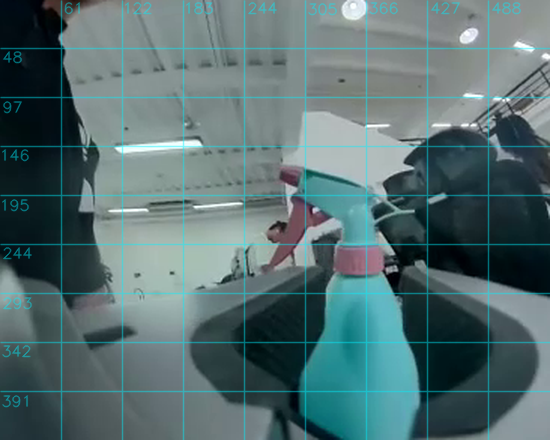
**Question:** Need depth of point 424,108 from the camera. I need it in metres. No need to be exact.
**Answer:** roughly 5.8 m

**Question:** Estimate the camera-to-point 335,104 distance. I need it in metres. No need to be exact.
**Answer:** roughly 6.5 m

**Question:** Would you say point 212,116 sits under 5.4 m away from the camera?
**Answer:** yes

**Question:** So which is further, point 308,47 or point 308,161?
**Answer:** point 308,161

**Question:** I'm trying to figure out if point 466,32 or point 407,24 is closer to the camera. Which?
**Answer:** point 466,32

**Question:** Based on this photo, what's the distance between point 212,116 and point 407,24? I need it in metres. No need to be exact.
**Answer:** roughly 5.1 m

